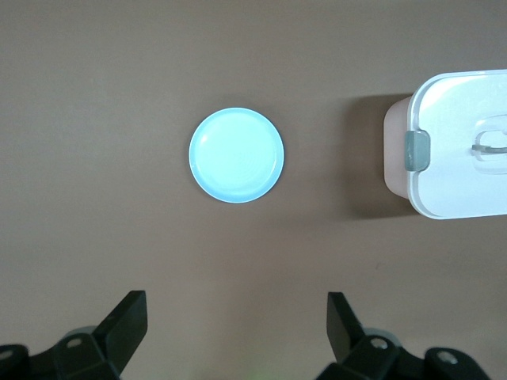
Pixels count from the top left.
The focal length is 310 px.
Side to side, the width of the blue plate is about 0.19 meters.
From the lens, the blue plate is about 0.61 meters away.
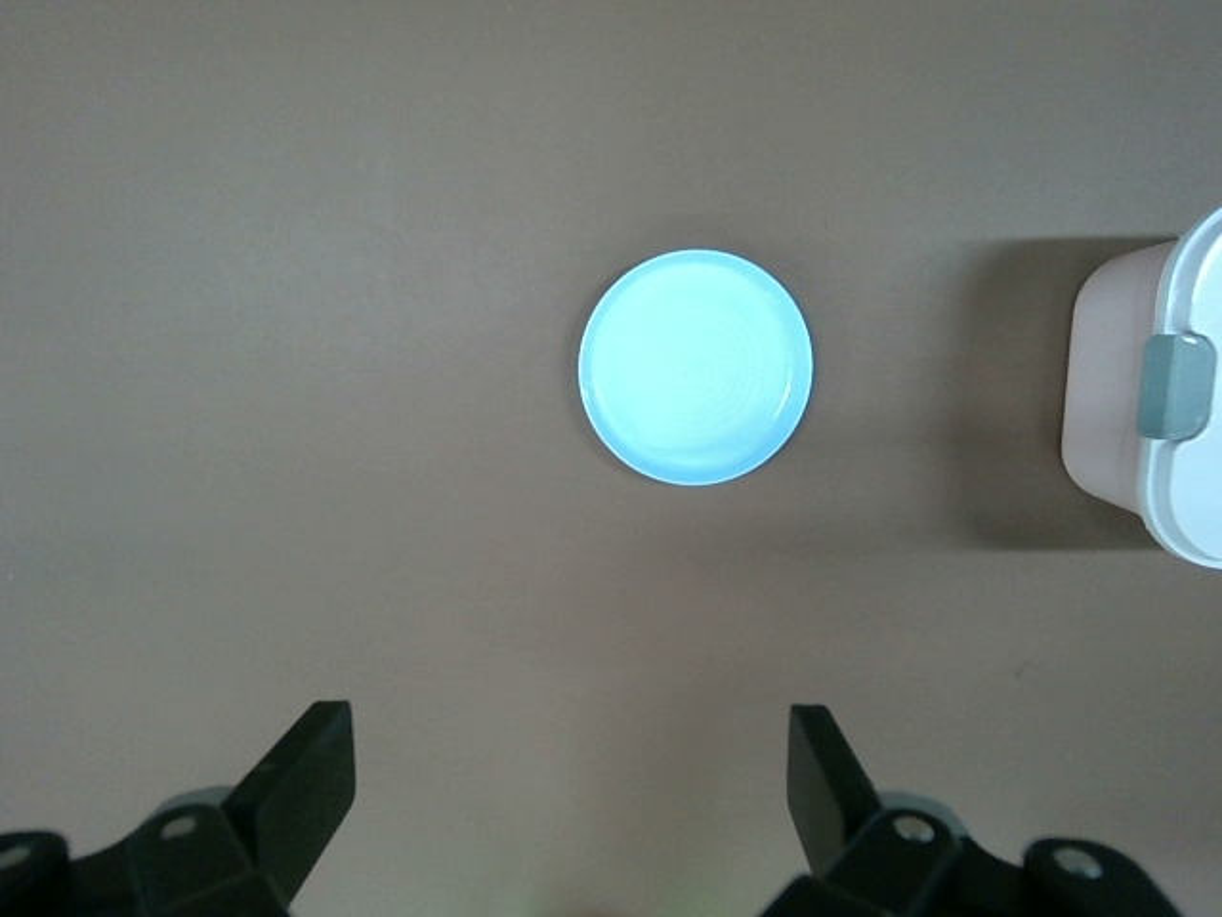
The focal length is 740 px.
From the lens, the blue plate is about 0.60 meters away.
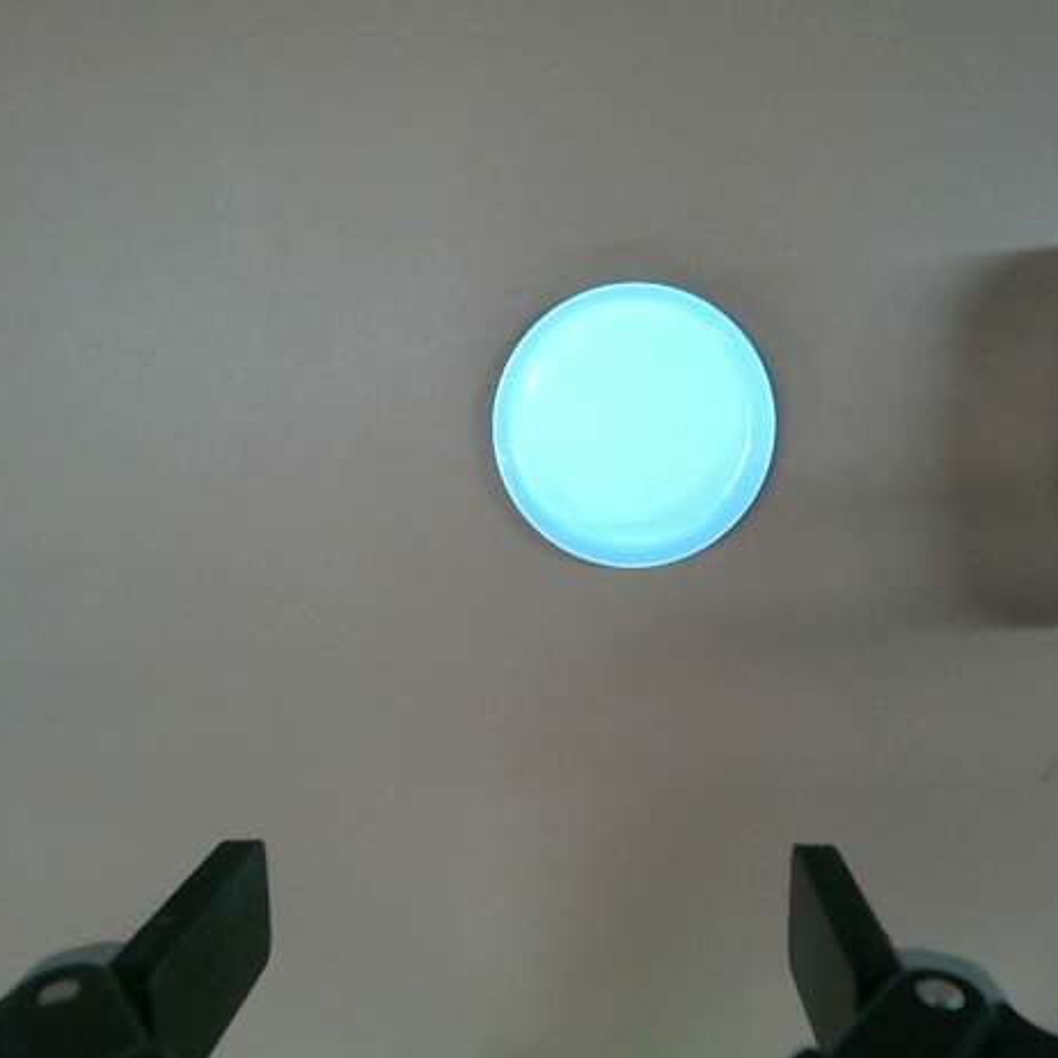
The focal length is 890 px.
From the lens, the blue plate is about 0.59 meters away.
